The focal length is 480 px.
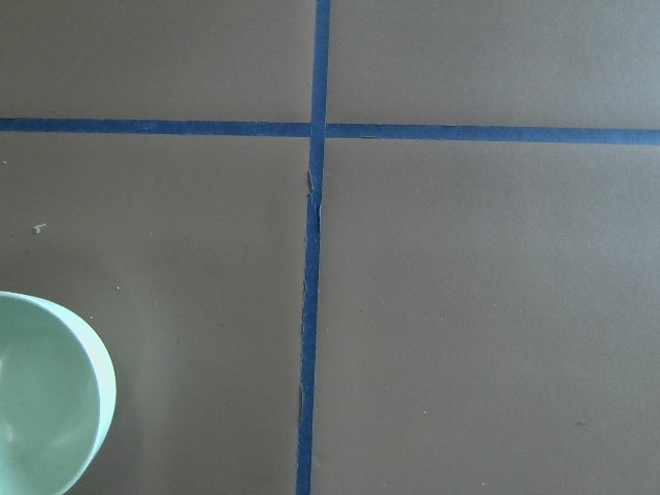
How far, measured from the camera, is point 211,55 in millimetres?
338

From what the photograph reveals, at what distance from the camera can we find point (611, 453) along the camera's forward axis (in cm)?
32.1

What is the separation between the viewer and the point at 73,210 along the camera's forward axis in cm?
34.4

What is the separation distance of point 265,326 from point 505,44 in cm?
25.6

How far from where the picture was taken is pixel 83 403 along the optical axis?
1.097 ft

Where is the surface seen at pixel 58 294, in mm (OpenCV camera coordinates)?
(-198, 35, 345)

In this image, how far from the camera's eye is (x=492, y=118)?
327 millimetres

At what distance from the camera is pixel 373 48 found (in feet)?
1.087

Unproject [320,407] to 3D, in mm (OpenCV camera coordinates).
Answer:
(-8, 113, 333)

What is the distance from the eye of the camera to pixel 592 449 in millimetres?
322

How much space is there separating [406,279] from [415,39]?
166 millimetres

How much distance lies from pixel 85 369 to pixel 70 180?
0.135m

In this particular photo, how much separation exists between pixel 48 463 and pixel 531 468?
330 millimetres

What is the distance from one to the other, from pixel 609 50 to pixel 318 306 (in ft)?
0.869

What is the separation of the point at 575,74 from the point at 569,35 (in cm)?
2.7

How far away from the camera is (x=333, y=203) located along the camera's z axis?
33.3cm

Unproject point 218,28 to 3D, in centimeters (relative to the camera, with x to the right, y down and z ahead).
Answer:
(-8.0, -15.4, 33.8)

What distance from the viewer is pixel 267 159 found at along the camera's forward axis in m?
0.336
